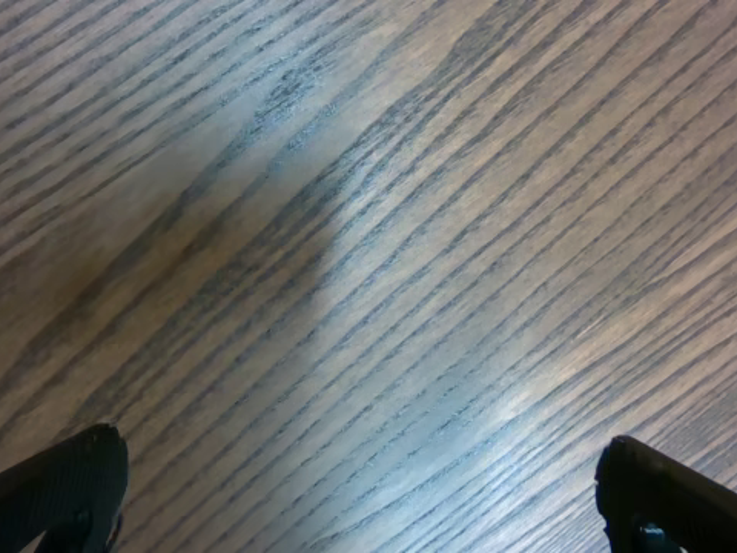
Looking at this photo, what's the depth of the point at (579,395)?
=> Approximately 169 mm.
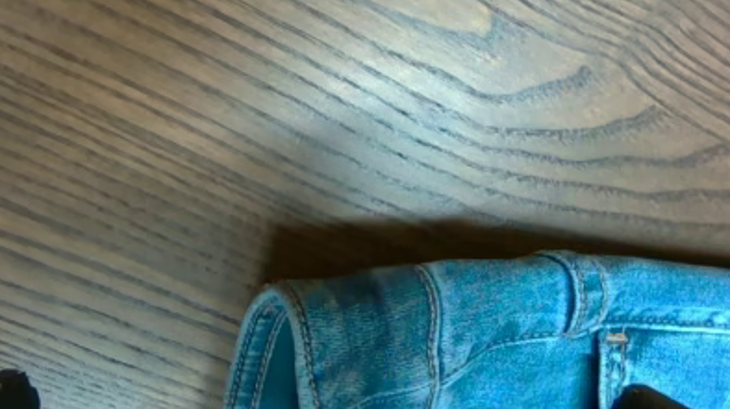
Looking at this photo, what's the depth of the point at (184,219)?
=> Approximately 191 mm.
